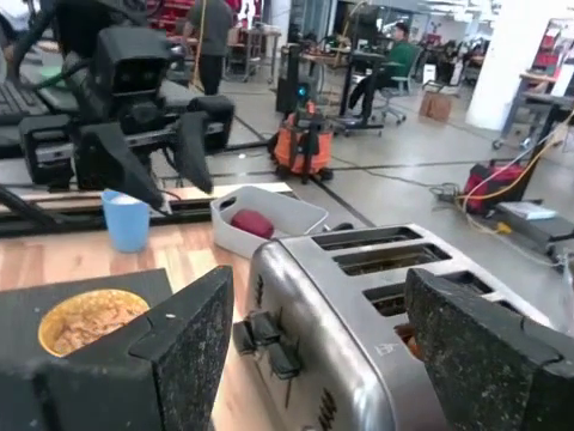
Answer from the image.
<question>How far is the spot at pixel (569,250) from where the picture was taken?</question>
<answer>About 276.0 cm from the camera.</answer>
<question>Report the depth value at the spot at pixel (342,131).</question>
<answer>About 505.1 cm.</answer>
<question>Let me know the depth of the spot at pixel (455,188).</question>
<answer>I'd say 356.2 cm.</answer>
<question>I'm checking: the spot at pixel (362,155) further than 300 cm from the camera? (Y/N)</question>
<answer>Y</answer>
